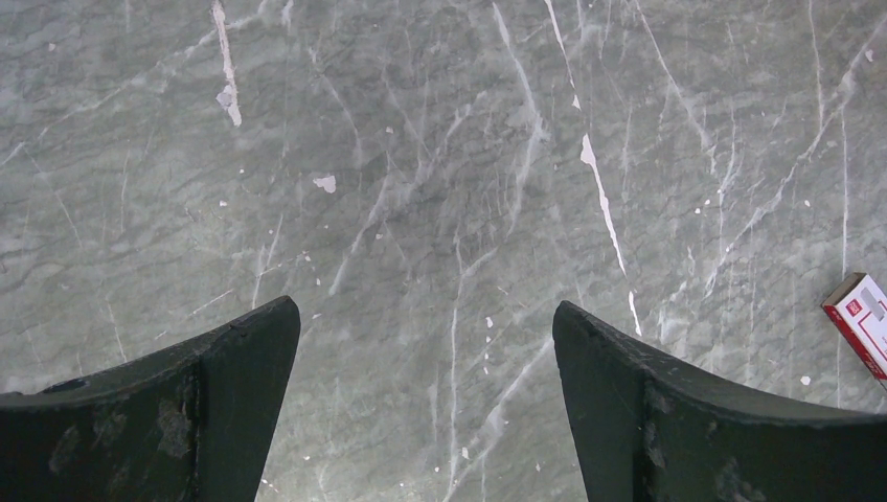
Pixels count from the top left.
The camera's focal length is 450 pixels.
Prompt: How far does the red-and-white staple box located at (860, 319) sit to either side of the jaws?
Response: 30.4 cm to the right

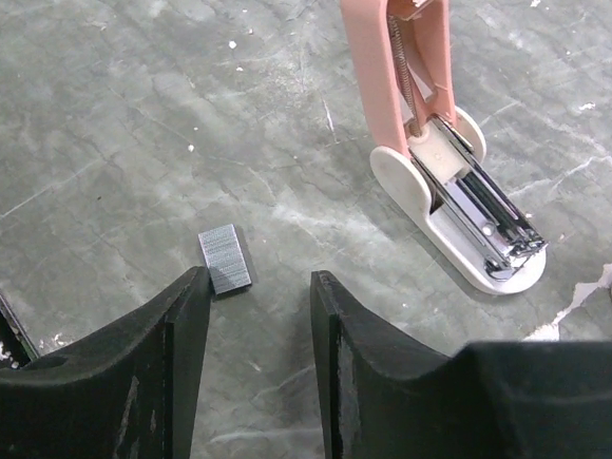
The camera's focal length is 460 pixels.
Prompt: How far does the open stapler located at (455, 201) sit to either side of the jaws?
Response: 6.1 cm to the right

